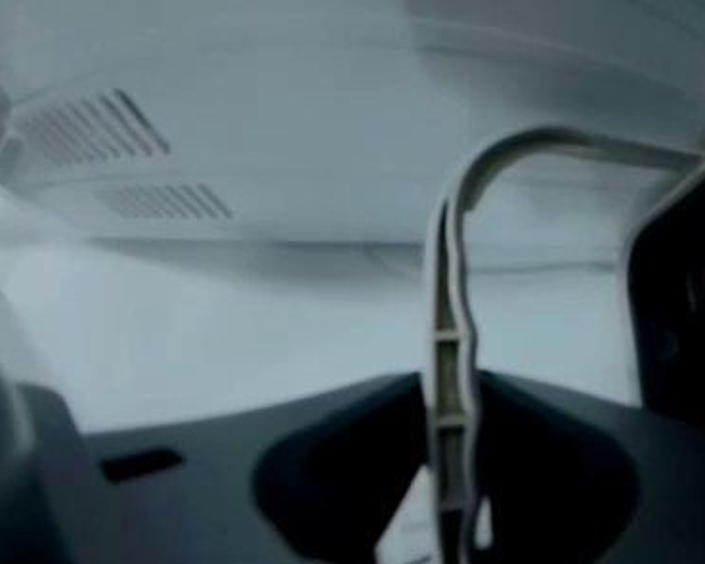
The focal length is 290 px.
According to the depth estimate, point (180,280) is 28.2 cm from the camera.
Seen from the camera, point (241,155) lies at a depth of 15.8 cm.
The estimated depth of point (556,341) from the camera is 21.3 cm.
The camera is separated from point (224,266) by 27.8 cm.
